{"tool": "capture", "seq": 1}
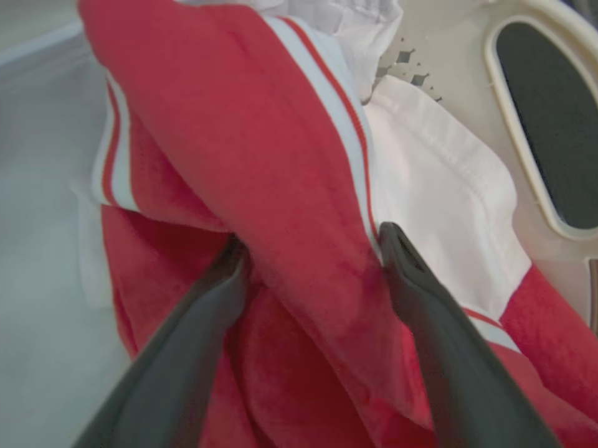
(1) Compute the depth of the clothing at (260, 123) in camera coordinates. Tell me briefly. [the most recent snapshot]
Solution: It's 8.1 centimetres away.
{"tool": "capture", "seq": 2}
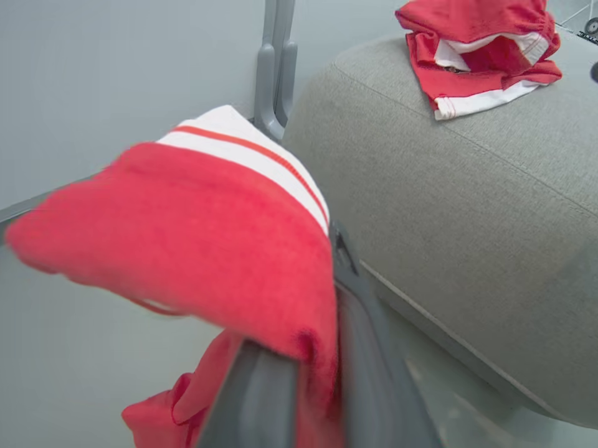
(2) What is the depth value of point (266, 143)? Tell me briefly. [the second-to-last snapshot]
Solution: Somewhere near 8.2 centimetres.
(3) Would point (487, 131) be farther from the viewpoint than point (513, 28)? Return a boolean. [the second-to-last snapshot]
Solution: true
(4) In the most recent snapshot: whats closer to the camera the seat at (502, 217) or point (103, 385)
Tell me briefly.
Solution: The nearer one is the seat at (502, 217).
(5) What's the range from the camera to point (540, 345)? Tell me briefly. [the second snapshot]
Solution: Roughly 30.8 centimetres from the viewpoint.
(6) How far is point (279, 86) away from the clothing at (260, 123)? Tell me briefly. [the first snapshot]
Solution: About 1.2 centimetres, straight-line.
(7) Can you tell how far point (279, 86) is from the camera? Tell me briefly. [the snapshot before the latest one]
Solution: Point (279, 86) sits about 8.3 centimetres away.
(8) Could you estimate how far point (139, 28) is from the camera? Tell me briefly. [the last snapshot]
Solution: 41.1 centimetres.
